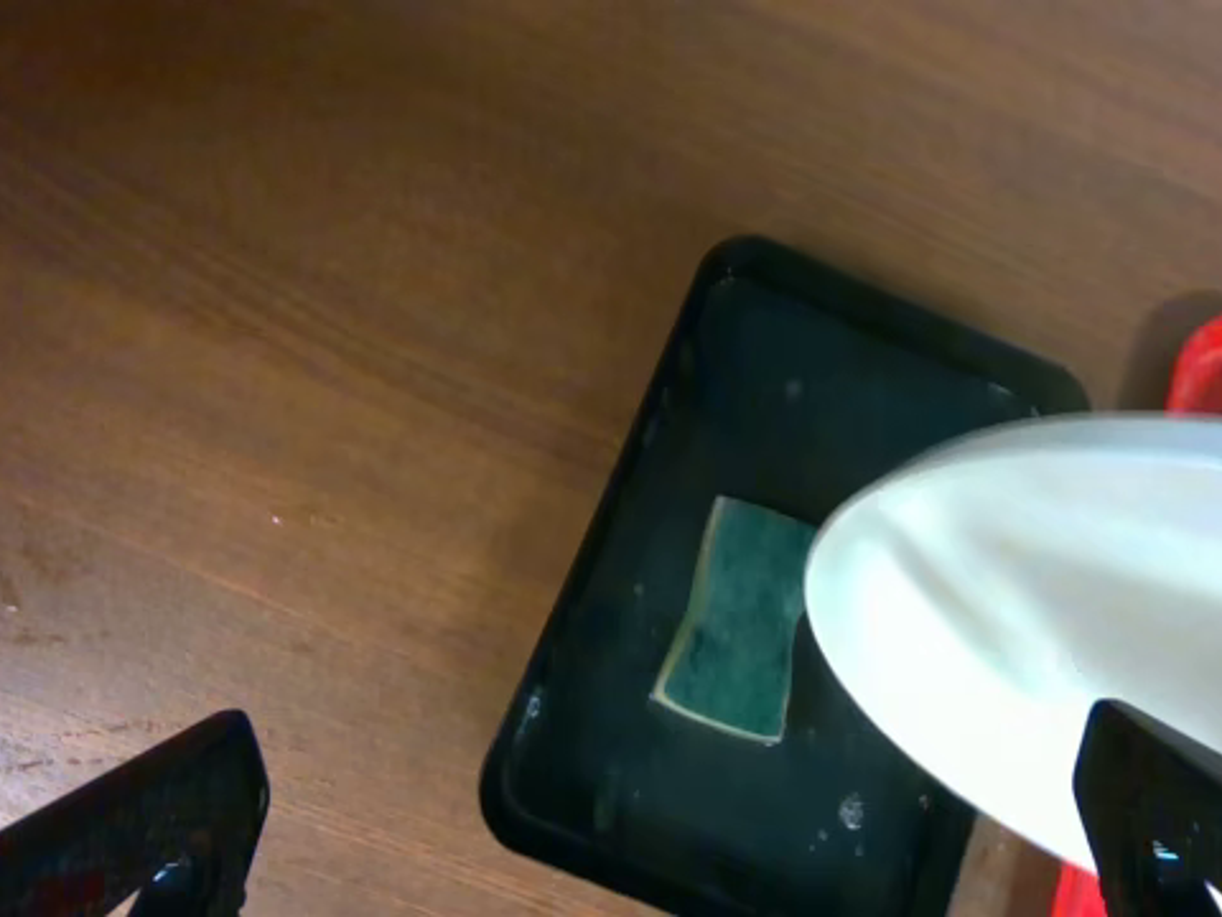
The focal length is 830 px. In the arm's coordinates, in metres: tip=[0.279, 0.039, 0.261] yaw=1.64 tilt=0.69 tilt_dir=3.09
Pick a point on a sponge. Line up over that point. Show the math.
Sponge: at (721, 686)
Going straight down, the gripper lands at: (610, 677)
Offset right in the image ≈ 0.048 m
Offset up in the image ≈ -0.003 m
Image right, in the arm's axes = (cos(yaw), sin(yaw)) = (cos(1.64), sin(1.64)) = (-0.069, 0.998)
Image up, in the arm's axes = (-sin(yaw), cos(yaw)) = (-0.998, -0.069)
Move = offset right × image right + offset up × image up = 0.048 × (-0.069, 0.998) + (-0.003) × (-0.998, -0.069) = (0.000, 0.048) m
Target = tip + move = (0.279, 0.039) + (0.000, 0.048) = (0.279, 0.087) m
Length of the move = √(0.000² + 0.048²) = 0.048 m
Lined up to begin with (within 0.02 m)? 0.048 ≥ 0.02, so no
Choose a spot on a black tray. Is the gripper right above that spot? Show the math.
Black tray: at (818, 380)
Going straight down, the gripper lands at: (610, 677)
Offset right in the image ≈ 0.095 m
Offset up in the image ≈ 0.137 m
Image right, in the arm's axes = (cos(yaw), sin(yaw)) = (cos(1.64), sin(1.64)) = (-0.069, 0.998)
Image up, in the arm's axes = (-sin(yaw), cos(yaw)) = (-0.998, -0.069)
Move = offset right × image right + offset up × image up = 0.095 × (-0.069, 0.998) + 0.137 × (-0.998, -0.069) = (-0.143, 0.085) m
Target = tip + move = (0.279, 0.039) + (-0.143, 0.085) = (0.136, 0.124) m
Length of the move = √((-0.143)² + 0.085²) = 0.166 m
Lined up (within 0.02 m)? 0.166 ≥ 0.02, so no
